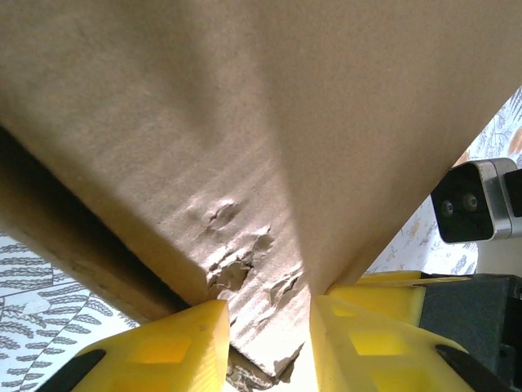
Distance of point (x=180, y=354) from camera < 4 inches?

Yes.

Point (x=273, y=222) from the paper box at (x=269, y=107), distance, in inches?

1.4

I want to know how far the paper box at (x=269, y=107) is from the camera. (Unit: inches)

2.9

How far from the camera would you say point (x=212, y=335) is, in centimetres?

7.2

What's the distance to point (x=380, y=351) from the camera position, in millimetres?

73

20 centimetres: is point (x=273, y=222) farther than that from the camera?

No.

